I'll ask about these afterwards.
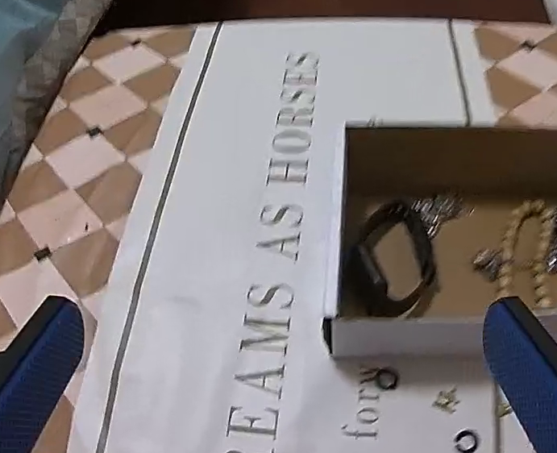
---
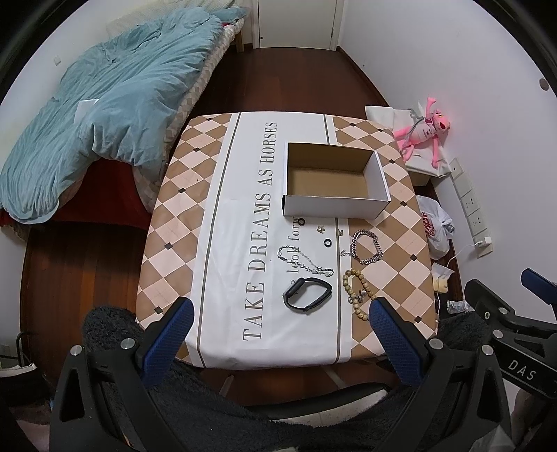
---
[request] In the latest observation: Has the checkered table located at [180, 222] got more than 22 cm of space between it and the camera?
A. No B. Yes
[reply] B.
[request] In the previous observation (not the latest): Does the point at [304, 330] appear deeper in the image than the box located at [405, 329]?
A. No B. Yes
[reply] B.
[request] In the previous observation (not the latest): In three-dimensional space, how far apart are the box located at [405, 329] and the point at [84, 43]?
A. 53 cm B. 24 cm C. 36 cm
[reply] A.
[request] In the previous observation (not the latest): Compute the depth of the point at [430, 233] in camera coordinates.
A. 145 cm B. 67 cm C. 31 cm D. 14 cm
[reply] C.
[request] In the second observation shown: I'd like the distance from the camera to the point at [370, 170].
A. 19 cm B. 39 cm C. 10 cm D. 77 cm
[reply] B.
